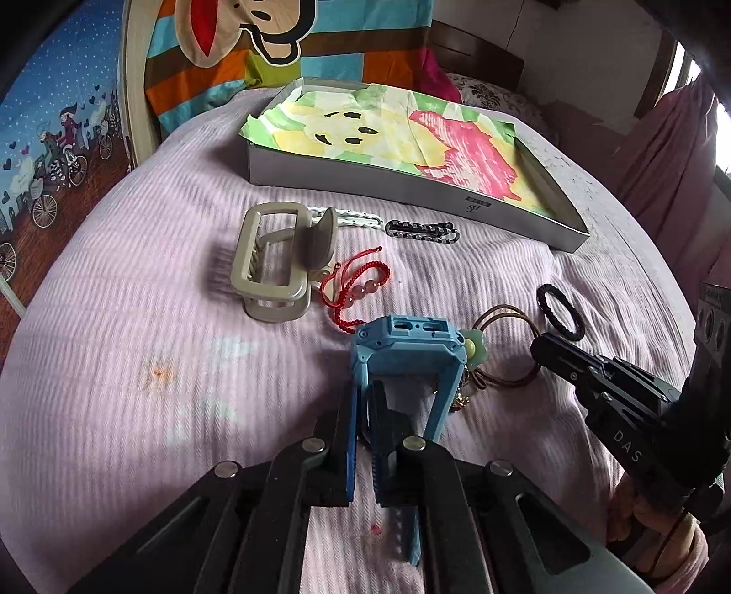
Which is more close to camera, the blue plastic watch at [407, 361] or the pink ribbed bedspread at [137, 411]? The pink ribbed bedspread.
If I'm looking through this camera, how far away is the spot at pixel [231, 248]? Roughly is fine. 0.14m.
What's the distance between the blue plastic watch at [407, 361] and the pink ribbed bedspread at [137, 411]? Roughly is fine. 0.12m.
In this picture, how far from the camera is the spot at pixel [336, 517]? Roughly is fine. 0.09m.
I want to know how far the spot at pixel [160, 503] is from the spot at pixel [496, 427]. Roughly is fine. 0.17m.
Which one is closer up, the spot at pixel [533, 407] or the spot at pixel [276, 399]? The spot at pixel [276, 399].
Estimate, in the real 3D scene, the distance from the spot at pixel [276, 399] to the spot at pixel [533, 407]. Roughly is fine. 0.15m.
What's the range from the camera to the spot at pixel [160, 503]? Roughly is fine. 0.07m.
